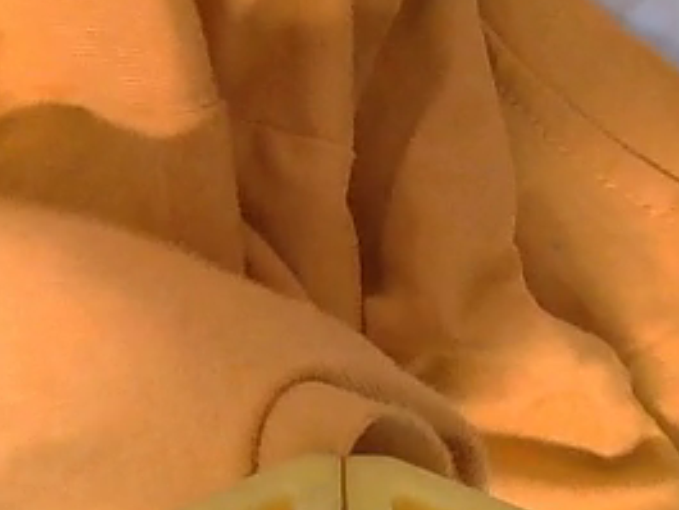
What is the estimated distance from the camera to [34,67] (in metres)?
0.16

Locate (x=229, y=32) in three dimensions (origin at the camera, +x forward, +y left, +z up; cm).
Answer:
(15.3, 1.7, 3.4)

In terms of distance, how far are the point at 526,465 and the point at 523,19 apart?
74 mm

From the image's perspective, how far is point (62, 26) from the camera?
0.508 feet

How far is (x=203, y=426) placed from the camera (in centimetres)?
11.5

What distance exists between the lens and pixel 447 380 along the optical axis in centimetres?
16.7

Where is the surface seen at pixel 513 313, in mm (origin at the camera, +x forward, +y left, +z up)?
(165, -28, -9)

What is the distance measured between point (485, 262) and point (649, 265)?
28mm

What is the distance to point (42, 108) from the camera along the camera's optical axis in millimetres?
162

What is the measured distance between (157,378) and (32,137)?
5.9 centimetres

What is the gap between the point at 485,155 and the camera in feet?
0.54

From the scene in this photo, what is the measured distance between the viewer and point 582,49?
0.547 ft

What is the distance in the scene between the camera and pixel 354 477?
0.09m

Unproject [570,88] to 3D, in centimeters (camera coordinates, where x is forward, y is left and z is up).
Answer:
(16.7, -3.9, 2.8)

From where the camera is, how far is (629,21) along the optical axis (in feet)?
0.56

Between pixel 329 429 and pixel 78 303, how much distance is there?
1.75 inches

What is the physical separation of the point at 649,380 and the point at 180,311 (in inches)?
3.34
